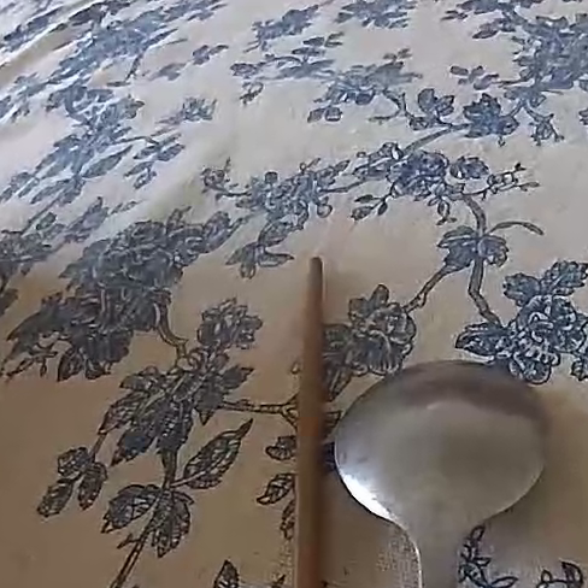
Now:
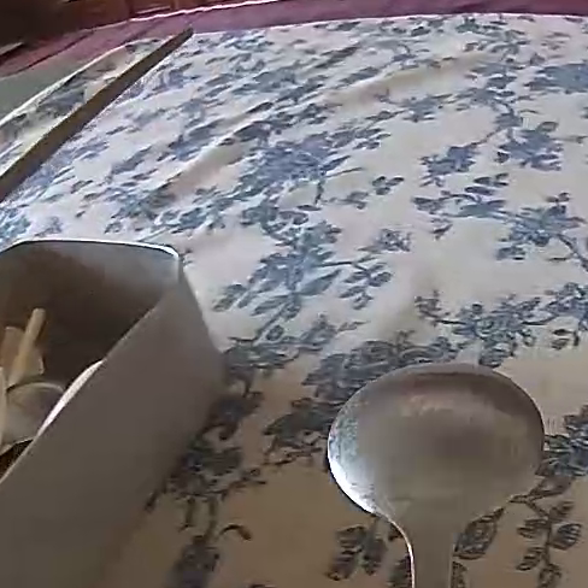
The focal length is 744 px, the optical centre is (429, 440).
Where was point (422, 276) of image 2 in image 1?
[217, 145]
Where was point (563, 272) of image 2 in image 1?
[383, 132]
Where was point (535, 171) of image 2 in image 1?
[377, 29]
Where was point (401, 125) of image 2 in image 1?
out of view
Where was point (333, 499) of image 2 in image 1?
[65, 415]
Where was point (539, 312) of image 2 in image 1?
[343, 177]
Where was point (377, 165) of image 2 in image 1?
[204, 35]
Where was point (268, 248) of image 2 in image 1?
[65, 131]
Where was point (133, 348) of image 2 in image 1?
out of view
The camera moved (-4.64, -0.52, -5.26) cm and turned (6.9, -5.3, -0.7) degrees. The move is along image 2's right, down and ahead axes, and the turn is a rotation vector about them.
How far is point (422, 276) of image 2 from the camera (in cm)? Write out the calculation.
In image 1: (217, 145)
Lens distortion: too large to triangulate
Estimated depth ≈ 30.3 cm
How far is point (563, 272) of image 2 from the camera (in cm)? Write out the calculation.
In image 1: (383, 132)
Lens distortion: too large to triangulate
Estimated depth ≈ 29.3 cm
